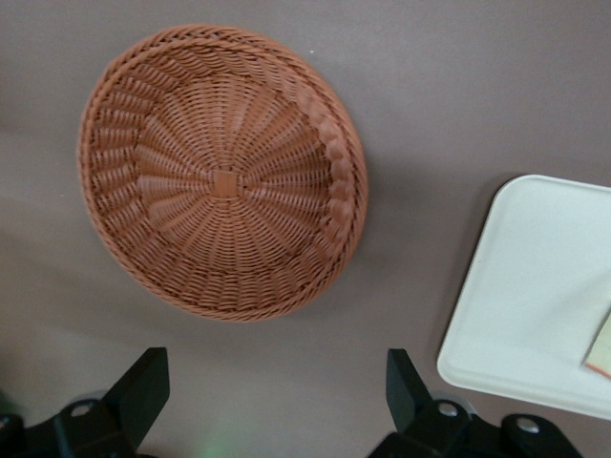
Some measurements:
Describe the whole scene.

The photo looks down on a plain grey-brown surface with a round, empty container at the upper left and a pale, round-cornered item at the right. A small light-coloured piece is partly visible at the right edge. Two dark gripper parts reach in from the bottom.

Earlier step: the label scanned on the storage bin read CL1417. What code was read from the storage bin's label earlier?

CL1417

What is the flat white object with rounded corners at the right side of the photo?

It looks like a shallow white tray.

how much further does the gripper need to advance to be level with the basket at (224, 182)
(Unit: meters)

roughly 0.25 m

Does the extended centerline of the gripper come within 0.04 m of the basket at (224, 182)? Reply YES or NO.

NO

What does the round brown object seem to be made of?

It seems to be made of woven wicker or a similar wicker-like material.

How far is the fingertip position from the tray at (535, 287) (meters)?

roughly 0.36 m

